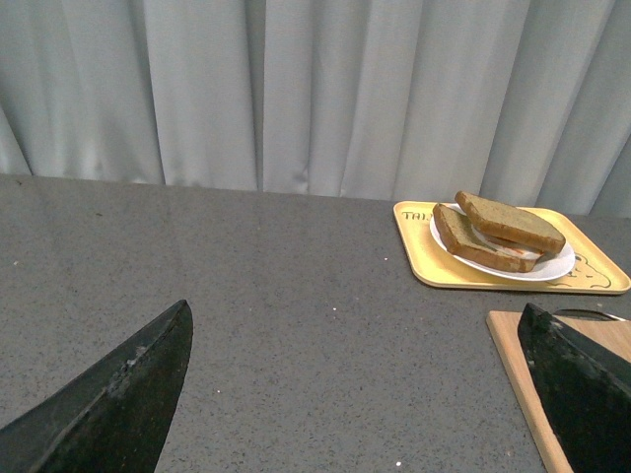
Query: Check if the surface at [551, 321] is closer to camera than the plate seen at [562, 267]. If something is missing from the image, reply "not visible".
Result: yes
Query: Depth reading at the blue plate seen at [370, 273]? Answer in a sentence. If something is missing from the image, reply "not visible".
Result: not visible
